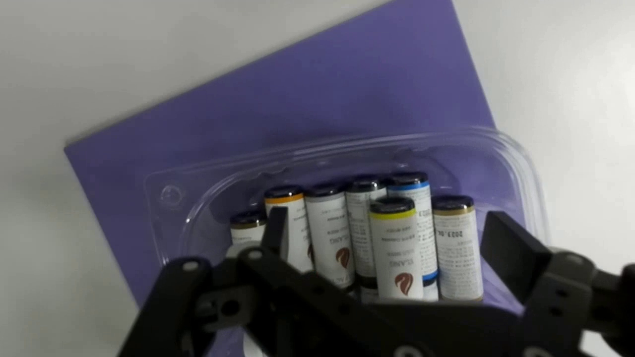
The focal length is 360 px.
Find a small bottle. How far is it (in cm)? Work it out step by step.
Position in the image: (393, 213)
Endpoints: (374, 251), (419, 247)
Size in the image = sqrt((419 - 374)^2 + (251 - 247)^2) = 45 px
True size ≈ 2.4 cm
Distance from the camera = focal length * true size / size in the image = 360 * 2.4 / 45 = 19.2 cm
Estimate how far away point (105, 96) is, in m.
0.23
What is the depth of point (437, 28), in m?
0.21
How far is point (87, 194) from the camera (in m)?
0.24
